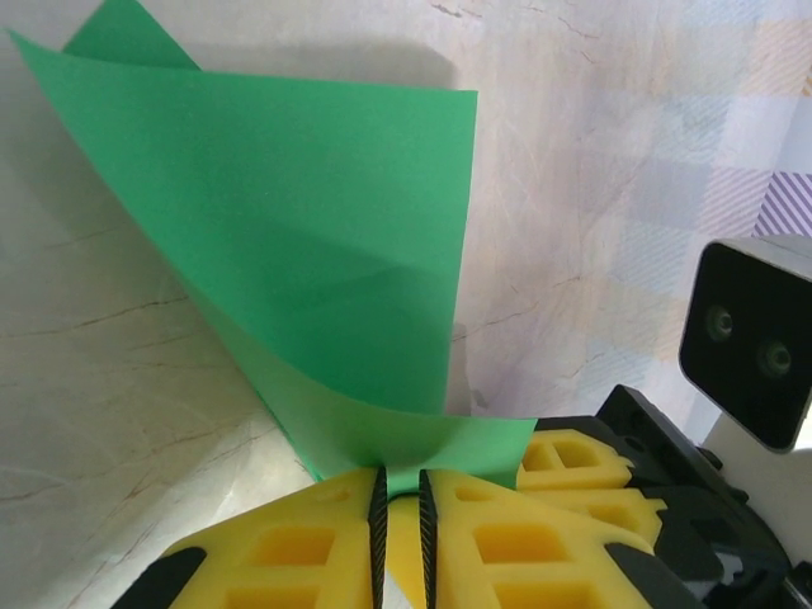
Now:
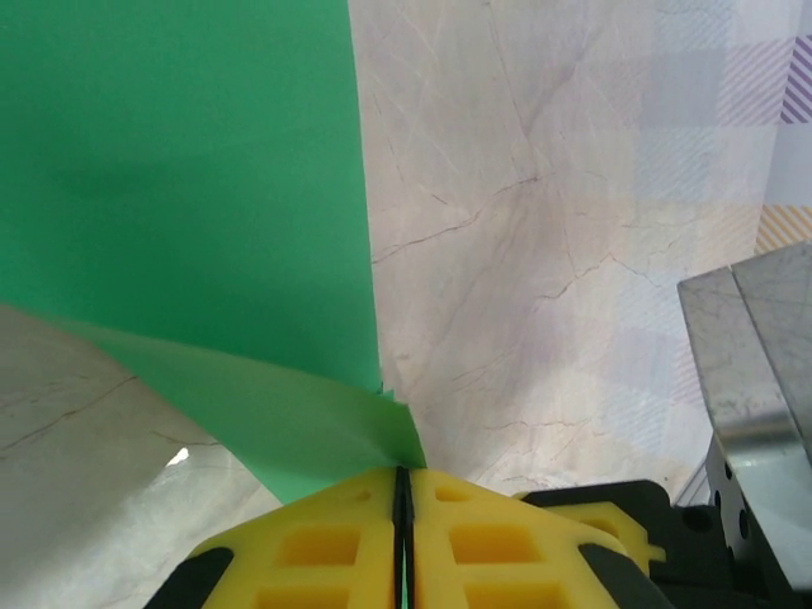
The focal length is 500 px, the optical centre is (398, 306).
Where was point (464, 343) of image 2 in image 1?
[503, 409]
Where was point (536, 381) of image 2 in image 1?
hidden
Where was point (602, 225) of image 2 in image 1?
[613, 319]
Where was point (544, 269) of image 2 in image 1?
[568, 352]
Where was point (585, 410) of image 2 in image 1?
hidden
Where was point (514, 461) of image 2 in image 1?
hidden
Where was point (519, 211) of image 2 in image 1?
[562, 303]
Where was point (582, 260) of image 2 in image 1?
[594, 347]
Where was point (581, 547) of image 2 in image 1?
on the gripper
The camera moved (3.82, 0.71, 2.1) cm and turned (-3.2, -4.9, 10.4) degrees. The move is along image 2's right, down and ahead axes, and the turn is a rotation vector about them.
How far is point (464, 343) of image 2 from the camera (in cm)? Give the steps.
In image 1: (503, 409)
Lens distortion: small
With the camera's turn undone = (503, 409) rotated by (3.2, 4.9, -10.4) degrees = (562, 358)
Shift in x = 562 - 464 = 98 px
Pixels from centre = 562 - 398 = 164 px
Depth = (focal length * move right - pixels from centre * move ahead) / shift = (500 * 3.82 - 164 * 2.1) / 98 = (1910 - 344.4) / 98 = 1565.6 / 98 = 16.0 cm
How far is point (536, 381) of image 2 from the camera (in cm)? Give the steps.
In image 1: hidden, so can't triangulate
Depth ~ 20.4 cm
